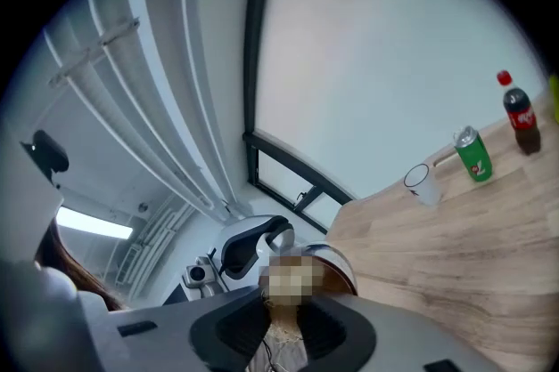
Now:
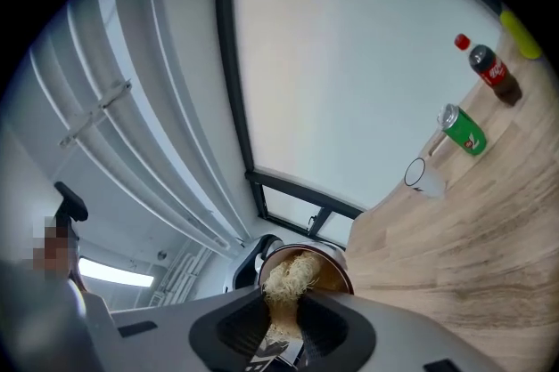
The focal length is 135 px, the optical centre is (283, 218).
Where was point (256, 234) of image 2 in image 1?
[242, 200]
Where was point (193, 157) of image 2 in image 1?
[192, 107]
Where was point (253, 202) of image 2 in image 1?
[245, 166]
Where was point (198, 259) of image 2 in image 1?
[179, 215]
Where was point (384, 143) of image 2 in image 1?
[393, 141]
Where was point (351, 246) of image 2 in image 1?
[334, 229]
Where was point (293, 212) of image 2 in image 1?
[284, 184]
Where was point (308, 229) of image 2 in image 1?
[295, 204]
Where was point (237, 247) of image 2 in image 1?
[221, 209]
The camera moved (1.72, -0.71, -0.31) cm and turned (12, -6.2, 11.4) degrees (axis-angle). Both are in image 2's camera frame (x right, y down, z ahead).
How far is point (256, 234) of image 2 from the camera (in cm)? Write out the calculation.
Same point in image 1: (242, 200)
Lens distortion: small
Corrected for the turn = (242, 200) rotated by (-12, 6.2, -11.4) degrees = (258, 235)
Parallax in x = 258 - 256 = 2 px, too small to triangulate
Estimated depth ≈ 213.3 cm
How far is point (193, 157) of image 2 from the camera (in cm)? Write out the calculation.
Same point in image 1: (192, 107)
Lens distortion: too large to triangulate
Estimated depth ≈ 83.8 cm
